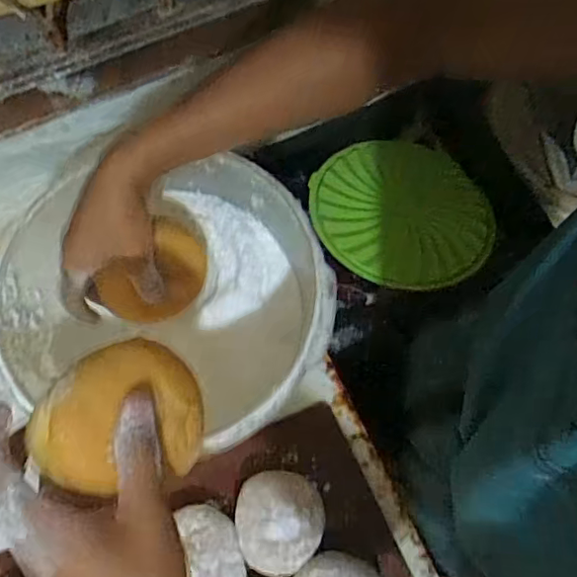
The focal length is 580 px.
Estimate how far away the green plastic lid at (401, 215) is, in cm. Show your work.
Endpoints: (310, 217), (495, 217)
Real span ~ 25.0 cm
Span in the image = 495 - 310 = 185 px
Depth = focal length * real span / span in the image = 580 * 25.0 / 185 = 78.4 cm
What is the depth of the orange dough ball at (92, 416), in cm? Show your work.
Endpoints: (28, 423), (204, 423)
Real span ~ 9.2 cm
Span in the image = 204 - 28 = 176 px
Depth = focal length * real span / span in the image = 580 * 9.2 / 176 = 30.3 cm
